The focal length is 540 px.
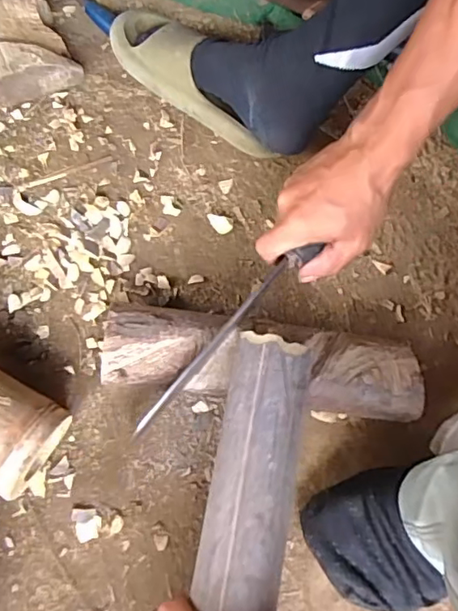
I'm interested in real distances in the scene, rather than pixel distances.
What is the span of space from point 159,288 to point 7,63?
0.958 ft

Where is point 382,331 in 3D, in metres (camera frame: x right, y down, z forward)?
(0.148, 0.019, 0.577)

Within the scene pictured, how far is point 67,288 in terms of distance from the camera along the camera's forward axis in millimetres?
522

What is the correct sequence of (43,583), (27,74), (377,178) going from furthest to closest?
(27,74)
(43,583)
(377,178)

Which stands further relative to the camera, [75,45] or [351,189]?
[75,45]

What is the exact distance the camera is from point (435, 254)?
0.618 metres

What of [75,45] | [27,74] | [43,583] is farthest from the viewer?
[75,45]

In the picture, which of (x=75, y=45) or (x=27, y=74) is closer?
(x=27, y=74)

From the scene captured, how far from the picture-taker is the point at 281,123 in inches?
21.48

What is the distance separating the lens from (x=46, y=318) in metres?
0.514

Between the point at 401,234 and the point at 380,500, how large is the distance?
0.887 ft

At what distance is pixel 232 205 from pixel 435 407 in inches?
10.70

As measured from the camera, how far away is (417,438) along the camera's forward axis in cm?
54.3

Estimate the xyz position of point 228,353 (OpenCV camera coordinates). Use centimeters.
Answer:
(-0.3, 3.7, 48.4)

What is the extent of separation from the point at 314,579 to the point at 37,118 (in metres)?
0.520

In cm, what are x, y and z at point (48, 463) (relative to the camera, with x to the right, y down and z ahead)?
(-15.5, 12.9, 47.5)

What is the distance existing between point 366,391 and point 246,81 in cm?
31.5

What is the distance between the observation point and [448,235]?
0.629 meters

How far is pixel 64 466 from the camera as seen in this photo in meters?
0.479

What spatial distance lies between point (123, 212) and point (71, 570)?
0.317m

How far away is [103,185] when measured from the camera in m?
0.560

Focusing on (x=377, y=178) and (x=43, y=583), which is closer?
(x=377, y=178)

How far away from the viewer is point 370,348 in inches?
20.22
